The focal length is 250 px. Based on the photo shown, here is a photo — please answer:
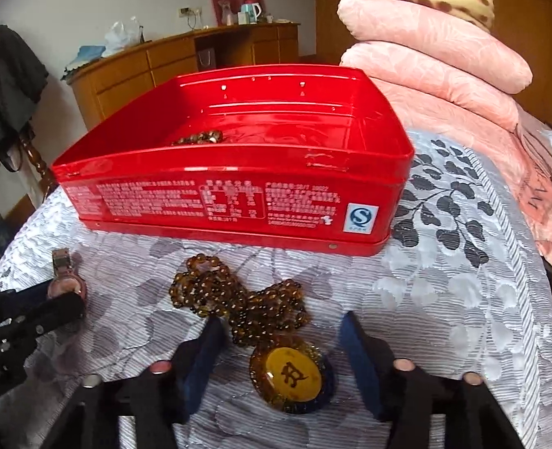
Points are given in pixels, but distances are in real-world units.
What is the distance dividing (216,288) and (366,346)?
80mm

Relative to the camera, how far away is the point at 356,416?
8.1 cm

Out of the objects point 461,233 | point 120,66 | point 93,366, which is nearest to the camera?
point 93,366

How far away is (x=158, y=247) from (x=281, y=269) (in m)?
0.087

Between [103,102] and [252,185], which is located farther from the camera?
[103,102]

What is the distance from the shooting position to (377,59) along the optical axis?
0.630m

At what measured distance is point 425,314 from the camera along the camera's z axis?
112 millimetres

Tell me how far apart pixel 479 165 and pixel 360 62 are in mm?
648

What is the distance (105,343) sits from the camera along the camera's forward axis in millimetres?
109

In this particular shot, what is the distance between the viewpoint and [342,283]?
0.132 m

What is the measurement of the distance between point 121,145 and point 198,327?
8.08 inches

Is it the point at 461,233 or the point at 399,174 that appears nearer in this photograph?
the point at 399,174

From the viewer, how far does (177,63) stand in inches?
52.61

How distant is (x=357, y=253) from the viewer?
0.463 ft

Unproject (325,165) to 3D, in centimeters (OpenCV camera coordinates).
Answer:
(2.1, -2.5, 10.4)

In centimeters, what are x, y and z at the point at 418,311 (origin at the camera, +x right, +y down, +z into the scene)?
(7.8, 4.5, 11.4)

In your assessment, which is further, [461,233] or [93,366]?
[461,233]

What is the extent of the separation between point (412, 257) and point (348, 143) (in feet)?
0.478

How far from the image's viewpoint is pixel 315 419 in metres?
0.082

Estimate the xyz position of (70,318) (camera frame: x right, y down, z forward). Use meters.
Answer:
(-0.128, 0.053, 0.108)

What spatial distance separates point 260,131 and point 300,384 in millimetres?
248

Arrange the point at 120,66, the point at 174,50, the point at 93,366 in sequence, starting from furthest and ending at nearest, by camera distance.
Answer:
the point at 174,50 → the point at 120,66 → the point at 93,366

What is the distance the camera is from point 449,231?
154 millimetres
